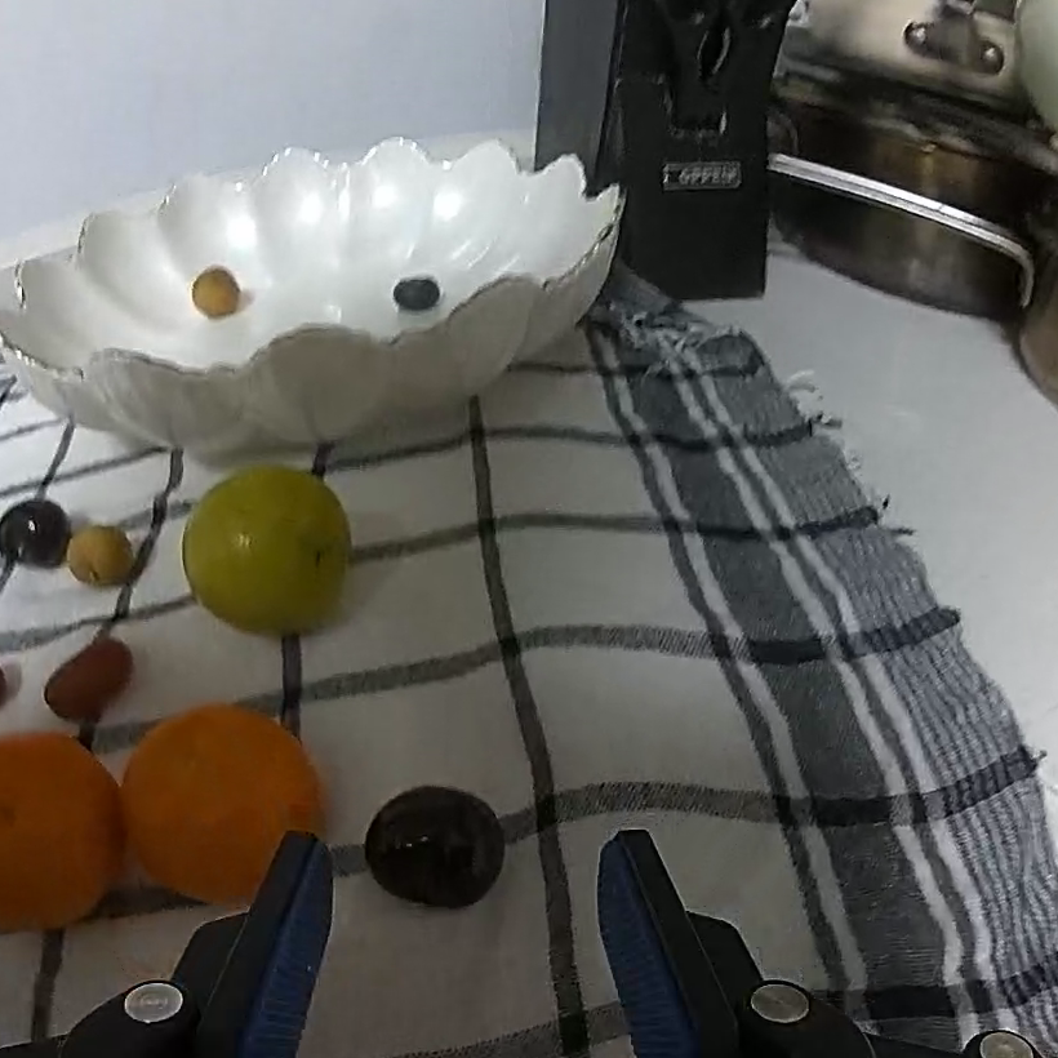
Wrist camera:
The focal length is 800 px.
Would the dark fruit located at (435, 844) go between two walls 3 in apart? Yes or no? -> Yes
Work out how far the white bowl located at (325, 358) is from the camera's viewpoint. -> ~22 cm
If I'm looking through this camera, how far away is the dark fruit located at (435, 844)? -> ~16 cm
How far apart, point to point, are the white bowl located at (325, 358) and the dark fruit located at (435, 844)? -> ~14 cm
